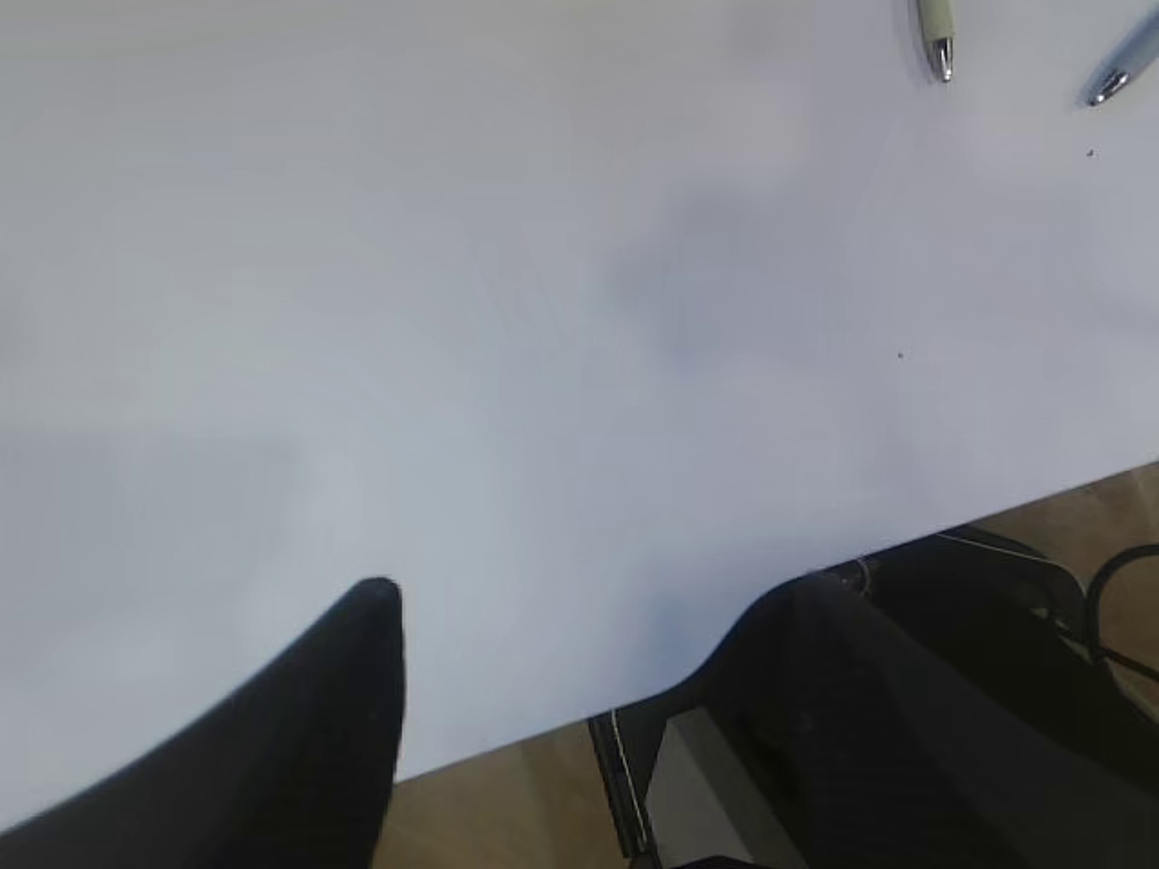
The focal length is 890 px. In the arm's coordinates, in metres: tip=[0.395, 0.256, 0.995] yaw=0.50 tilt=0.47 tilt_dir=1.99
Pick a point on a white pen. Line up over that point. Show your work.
White pen: pixel (938, 64)
Where the gripper would land: (566, 546)
Error right in the picture ≈ 0.148 m
Error up in the picture ≈ 0.195 m
Picture right, in the arm's axes = (cos(yaw), sin(yaw)) = (cos(0.50), sin(0.50)) = (0.878, 0.479)
Picture up, in the arm's axes = (-sin(yaw), cos(yaw)) = (-0.479, 0.878)
Move = error right × picture right + error up × picture up = 0.148 × (0.878, 0.479) + 0.195 × (-0.479, 0.878) = (0.037, 0.242) m
New position = tip + move = (0.395, 0.256) + (0.037, 0.242) = (0.432, 0.498) m
Distance to move = √(0.037² + 0.242²) = 0.245 m
Lined up to begin with (within 0.02 m)? 0.245 ≥ 0.02, so no
